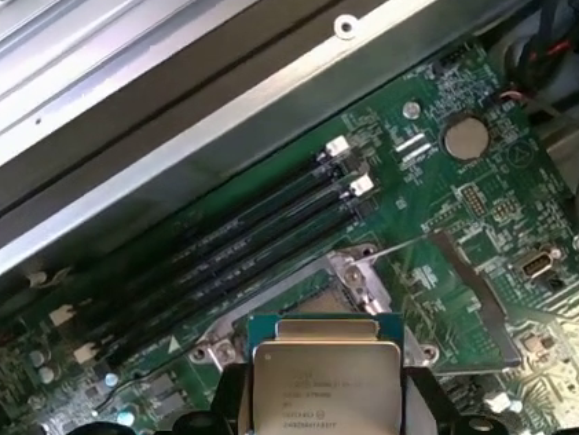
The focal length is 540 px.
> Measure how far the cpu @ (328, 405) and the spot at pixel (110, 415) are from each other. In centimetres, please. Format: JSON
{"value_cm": 16.4}
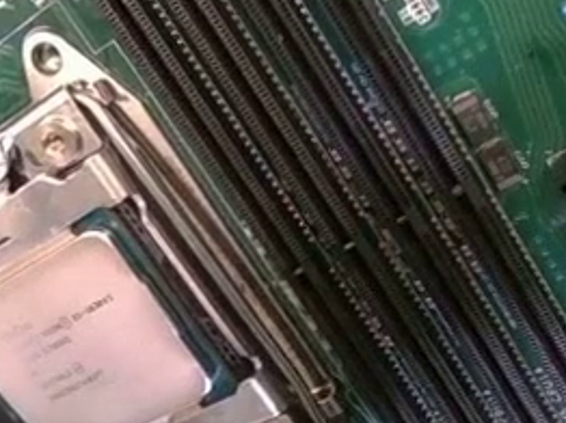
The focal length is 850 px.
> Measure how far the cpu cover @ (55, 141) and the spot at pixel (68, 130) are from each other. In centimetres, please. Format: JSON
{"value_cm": 0.4}
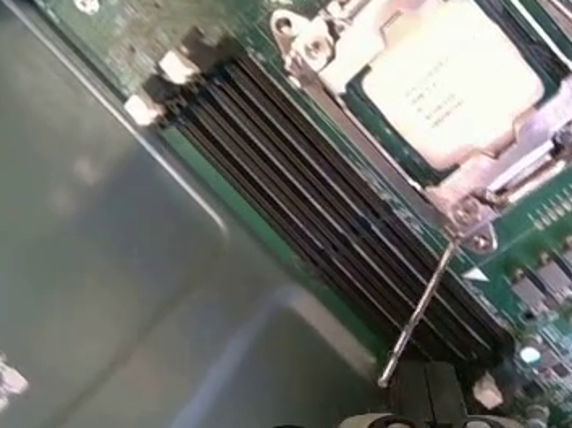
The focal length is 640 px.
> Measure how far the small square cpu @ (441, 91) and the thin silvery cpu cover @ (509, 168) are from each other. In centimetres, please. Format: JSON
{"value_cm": 3.1}
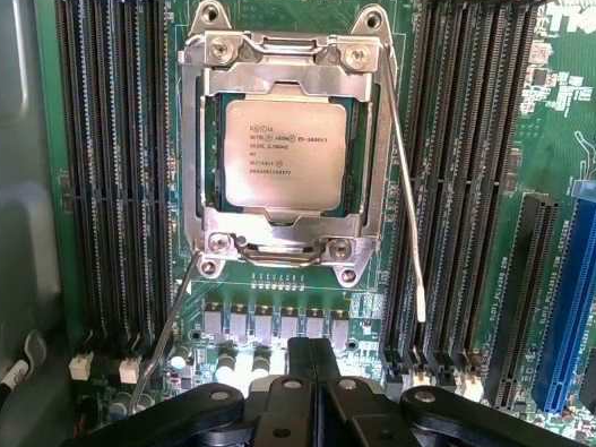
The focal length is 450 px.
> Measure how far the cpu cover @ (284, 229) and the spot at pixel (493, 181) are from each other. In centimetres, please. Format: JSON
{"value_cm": 7.8}
